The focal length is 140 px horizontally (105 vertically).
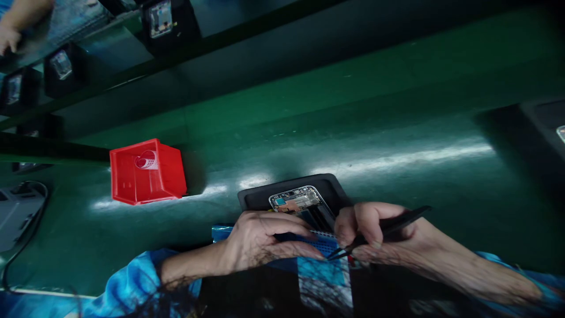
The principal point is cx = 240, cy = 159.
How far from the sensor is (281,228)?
0.532 feet

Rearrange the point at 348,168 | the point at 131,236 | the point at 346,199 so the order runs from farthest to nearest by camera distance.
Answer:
the point at 131,236 → the point at 348,168 → the point at 346,199

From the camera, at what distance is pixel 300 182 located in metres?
0.221

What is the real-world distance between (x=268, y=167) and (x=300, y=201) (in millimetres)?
88

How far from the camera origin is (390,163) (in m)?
0.211

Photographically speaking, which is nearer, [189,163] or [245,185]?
[245,185]

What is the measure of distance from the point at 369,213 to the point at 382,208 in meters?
0.015

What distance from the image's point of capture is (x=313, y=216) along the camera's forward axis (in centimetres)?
21.1

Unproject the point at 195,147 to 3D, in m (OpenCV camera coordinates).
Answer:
(-0.097, -0.036, 0.302)

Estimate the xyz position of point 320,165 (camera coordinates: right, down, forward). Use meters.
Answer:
(0.135, 0.012, 0.234)

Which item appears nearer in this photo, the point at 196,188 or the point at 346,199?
the point at 346,199

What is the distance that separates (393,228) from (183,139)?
0.365m

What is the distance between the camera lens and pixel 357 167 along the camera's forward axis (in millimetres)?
220

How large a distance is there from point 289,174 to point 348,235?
0.422ft

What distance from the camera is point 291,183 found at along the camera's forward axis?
0.737 ft

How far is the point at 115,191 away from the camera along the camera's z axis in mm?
243

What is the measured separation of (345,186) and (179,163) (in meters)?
0.306

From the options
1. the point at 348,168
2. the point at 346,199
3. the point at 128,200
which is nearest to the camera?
the point at 346,199

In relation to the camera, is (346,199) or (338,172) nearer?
(346,199)

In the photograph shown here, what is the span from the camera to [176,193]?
243 mm

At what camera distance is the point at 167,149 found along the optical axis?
0.260 m

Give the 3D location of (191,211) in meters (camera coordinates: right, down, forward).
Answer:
(-0.097, 0.135, 0.273)

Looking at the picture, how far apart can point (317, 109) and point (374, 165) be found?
15.5 centimetres
